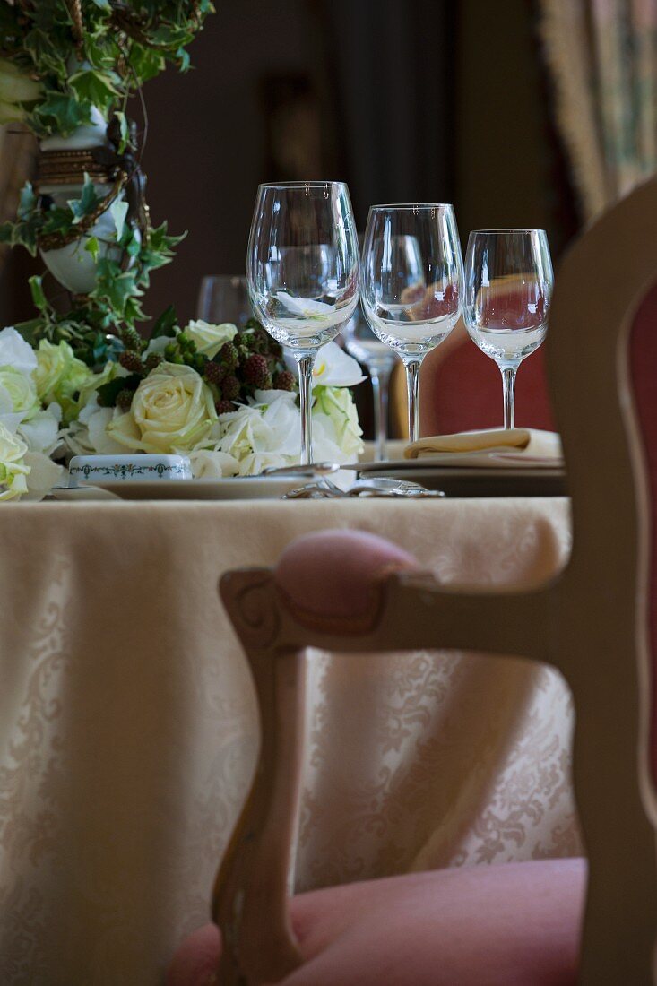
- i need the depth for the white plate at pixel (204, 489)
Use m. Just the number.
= 1.47
